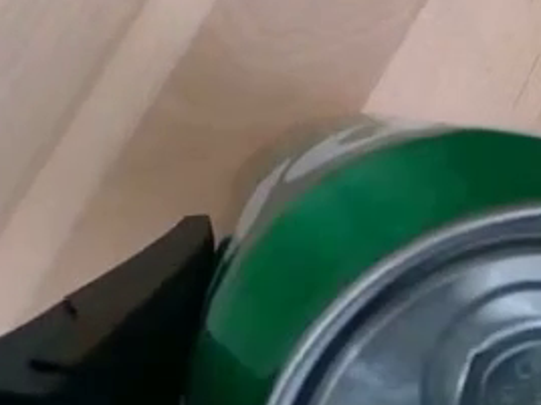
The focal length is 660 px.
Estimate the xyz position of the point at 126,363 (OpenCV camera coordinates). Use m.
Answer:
(-0.016, 0.018, 0.079)

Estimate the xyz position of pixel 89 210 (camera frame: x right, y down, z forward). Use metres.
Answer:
(-0.042, 0.001, 0.164)

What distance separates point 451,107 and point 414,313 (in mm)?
123

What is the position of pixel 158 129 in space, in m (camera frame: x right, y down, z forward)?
(-0.026, -0.018, 0.163)

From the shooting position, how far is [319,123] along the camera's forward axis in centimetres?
16.8

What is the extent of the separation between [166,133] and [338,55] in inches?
1.85

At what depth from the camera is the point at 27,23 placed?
15.5 cm

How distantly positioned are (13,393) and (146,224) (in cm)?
10.5

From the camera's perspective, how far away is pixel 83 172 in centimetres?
16.2

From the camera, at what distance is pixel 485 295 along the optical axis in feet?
0.194

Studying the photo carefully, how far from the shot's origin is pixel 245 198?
16.8 cm

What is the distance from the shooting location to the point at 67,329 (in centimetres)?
7.5

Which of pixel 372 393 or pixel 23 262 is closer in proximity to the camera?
pixel 372 393

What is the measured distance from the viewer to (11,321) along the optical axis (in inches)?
6.52

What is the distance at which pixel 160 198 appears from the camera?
0.166 m

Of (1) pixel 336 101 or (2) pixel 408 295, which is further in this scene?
(1) pixel 336 101

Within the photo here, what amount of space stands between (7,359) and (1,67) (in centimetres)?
10.5

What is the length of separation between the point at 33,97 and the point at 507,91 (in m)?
0.121

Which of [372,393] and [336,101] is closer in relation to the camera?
[372,393]

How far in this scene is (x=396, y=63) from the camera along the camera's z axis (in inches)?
6.62

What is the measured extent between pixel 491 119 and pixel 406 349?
12.8cm
